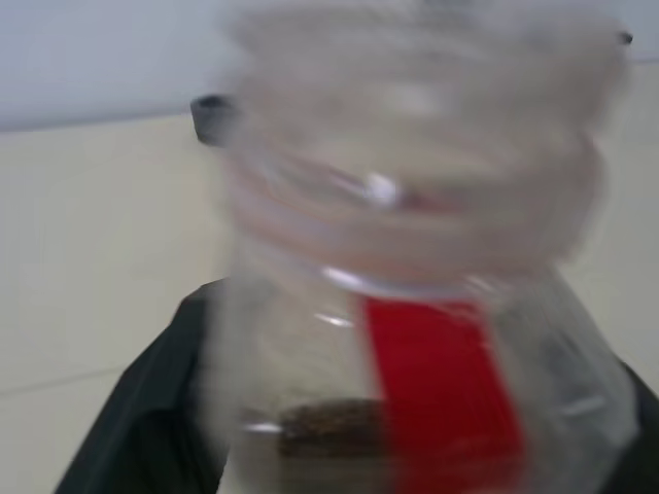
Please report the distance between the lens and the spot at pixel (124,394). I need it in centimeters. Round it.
approx. 6 cm
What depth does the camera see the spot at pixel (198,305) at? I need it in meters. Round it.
approx. 0.08 m
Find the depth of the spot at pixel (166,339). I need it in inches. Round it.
approx. 3 in
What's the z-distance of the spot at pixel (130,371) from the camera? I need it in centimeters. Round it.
approx. 6 cm
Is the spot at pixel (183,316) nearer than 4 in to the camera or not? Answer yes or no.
yes
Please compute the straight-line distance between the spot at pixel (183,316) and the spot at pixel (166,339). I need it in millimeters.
approx. 5 mm
